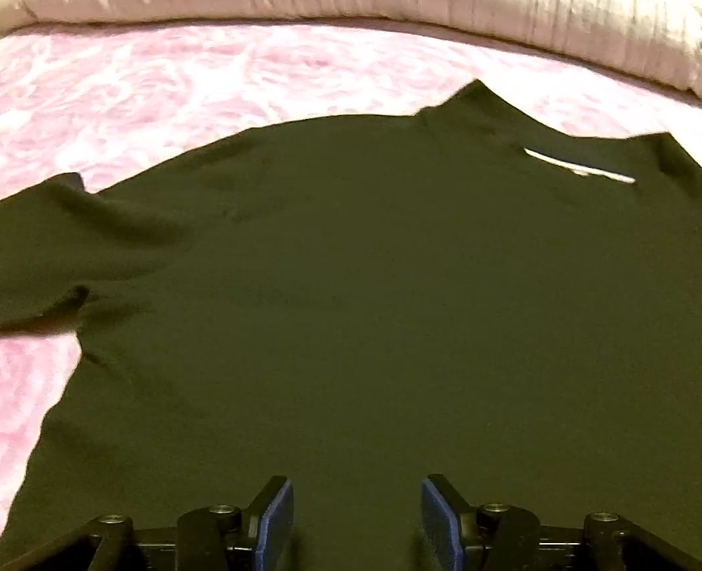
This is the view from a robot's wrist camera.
(1) Taking 7 inches as the threshold, is the surface at (132, 159) beyond it from the camera? Write 1 for yes and 0 for no.
Solution: 1
(2) Taking 20 inches as the threshold, is the surface at (570, 276) beyond it from the camera? Write 1 for yes and 0 for no.
Solution: 0
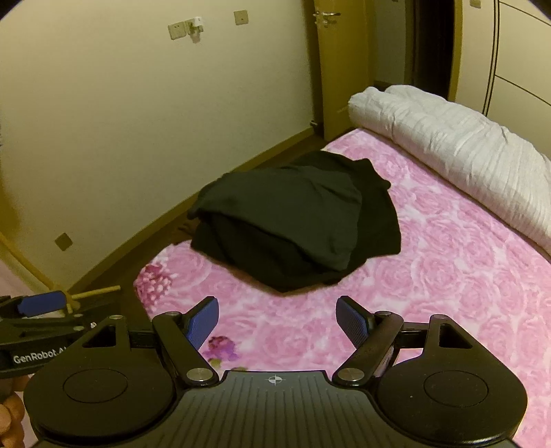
(3) Taking 9.6 inches as the threshold, is the surface at (277, 254) beyond it from the camera? Write 1 for yes and 0 for no.
Solution: 1
(4) Taking 3.4 inches as the threshold, is the surface at (182, 349) beyond it from the camera? Write 1 for yes and 0 for no.
Solution: 0
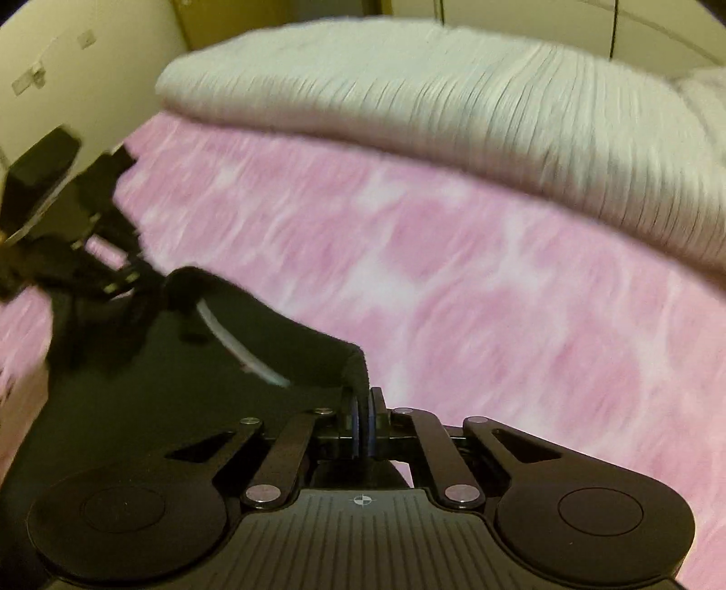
(5) Taking 4 inches as the threshold, is the surface at (524, 457) beyond it from the camera? Write 1 for yes and 0 for no.
Solution: 0
(6) Taking 2 inches as the threshold, is the surface at (536, 444) beyond it from the camera? Write 1 for yes and 0 for no.
Solution: 1
